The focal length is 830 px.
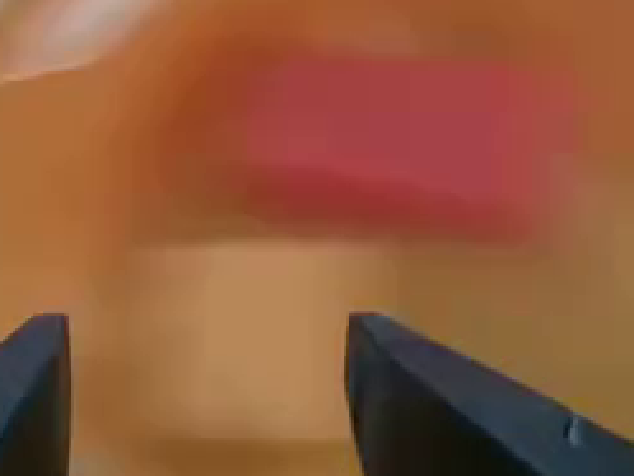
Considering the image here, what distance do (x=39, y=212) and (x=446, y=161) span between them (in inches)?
3.15

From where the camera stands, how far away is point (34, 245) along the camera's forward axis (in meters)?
0.16

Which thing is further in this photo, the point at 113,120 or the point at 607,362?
the point at 607,362

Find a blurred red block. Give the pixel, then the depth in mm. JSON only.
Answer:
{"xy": [406, 141], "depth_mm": 169}

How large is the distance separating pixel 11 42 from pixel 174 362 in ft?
0.27

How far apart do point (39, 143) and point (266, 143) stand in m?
0.04

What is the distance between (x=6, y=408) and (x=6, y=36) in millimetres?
73

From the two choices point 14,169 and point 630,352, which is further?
point 630,352

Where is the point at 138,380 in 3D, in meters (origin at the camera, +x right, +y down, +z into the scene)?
(-0.039, 0.031, 0.177)

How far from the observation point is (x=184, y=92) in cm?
17.3

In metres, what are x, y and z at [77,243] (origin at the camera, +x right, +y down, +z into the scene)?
(-0.051, 0.001, 0.171)

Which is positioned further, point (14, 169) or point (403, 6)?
point (403, 6)

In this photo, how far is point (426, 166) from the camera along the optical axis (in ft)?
0.55

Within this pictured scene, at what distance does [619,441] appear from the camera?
0.08 m

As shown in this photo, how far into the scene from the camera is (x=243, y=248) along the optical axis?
0.19 metres

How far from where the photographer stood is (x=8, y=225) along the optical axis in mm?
149

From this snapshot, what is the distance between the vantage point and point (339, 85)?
171mm

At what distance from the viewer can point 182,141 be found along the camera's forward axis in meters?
0.18
